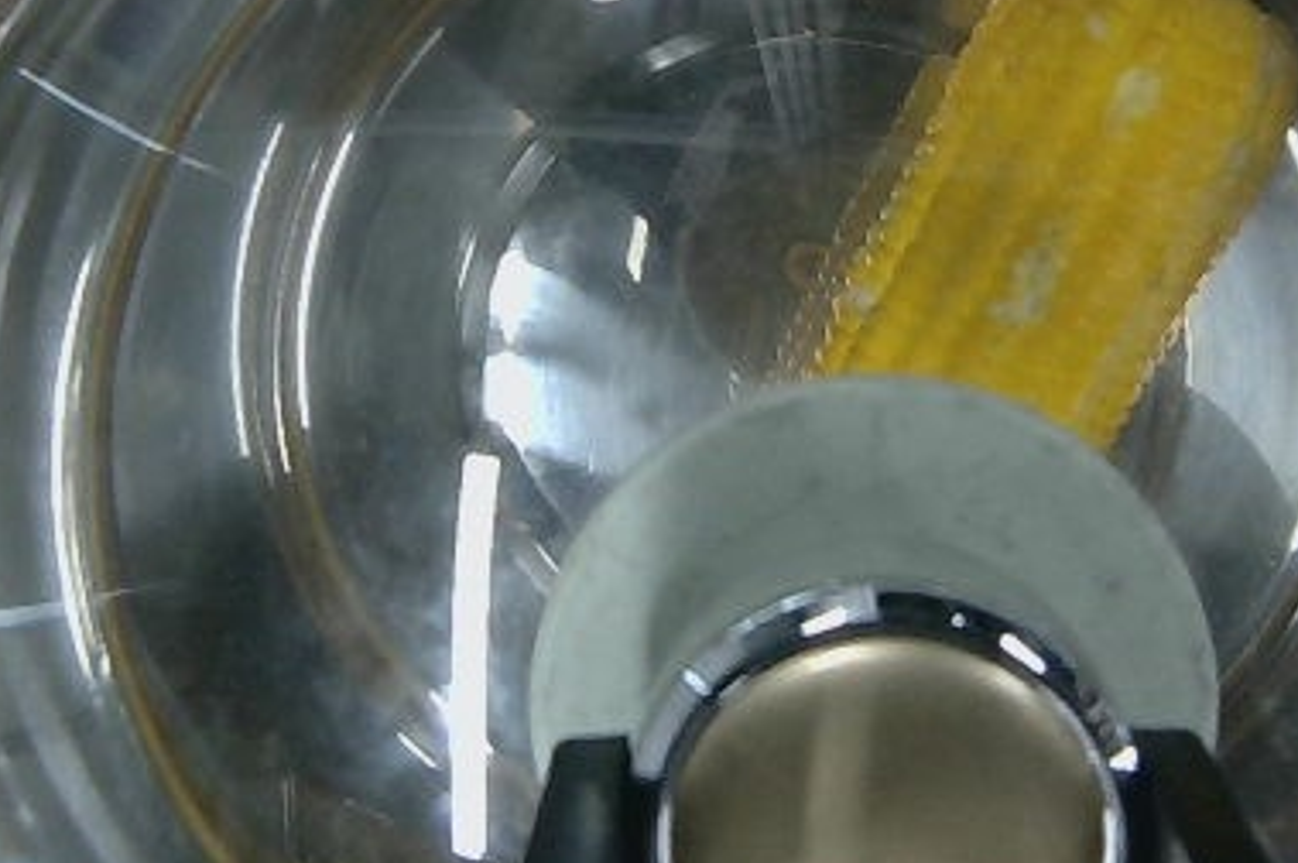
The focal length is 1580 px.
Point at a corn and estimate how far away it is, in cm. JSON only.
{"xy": [1104, 124], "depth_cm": 23.3}
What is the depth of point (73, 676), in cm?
21.0
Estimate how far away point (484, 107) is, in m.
0.278
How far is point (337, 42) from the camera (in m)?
0.233
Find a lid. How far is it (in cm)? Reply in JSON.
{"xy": [419, 152], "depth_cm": 27.5}
